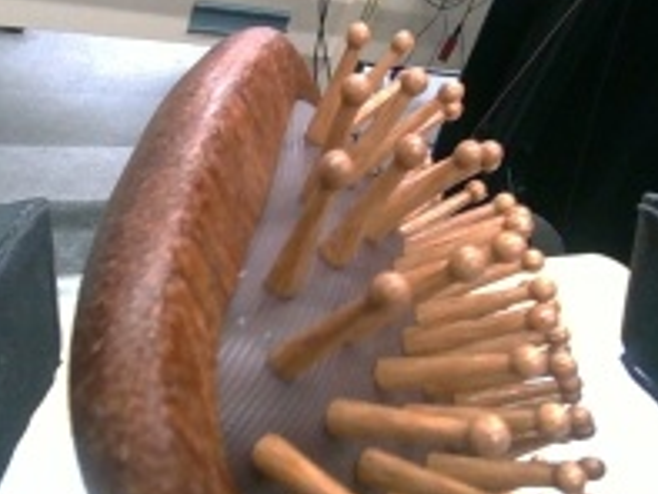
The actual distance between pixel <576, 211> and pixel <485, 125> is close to 30 cm.
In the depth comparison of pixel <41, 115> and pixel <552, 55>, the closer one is pixel <552, 55>.
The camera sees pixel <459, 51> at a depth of 164 cm.
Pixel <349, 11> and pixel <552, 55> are 42 cm apart.
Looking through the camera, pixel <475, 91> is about 138 cm away.
